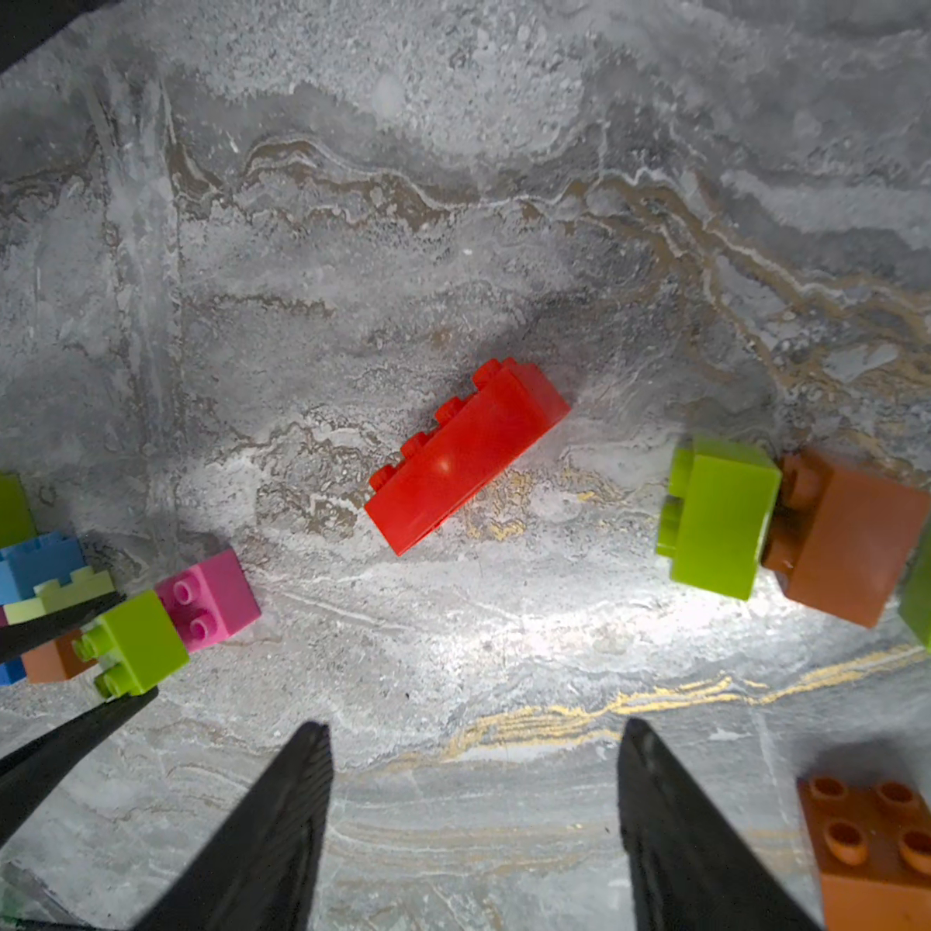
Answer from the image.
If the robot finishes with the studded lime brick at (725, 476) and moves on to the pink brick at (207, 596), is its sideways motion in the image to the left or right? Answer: Left.
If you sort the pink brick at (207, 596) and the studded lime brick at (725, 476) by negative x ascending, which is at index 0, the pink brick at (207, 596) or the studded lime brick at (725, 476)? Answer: The studded lime brick.
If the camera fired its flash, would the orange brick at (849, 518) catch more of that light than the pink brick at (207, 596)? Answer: Yes.
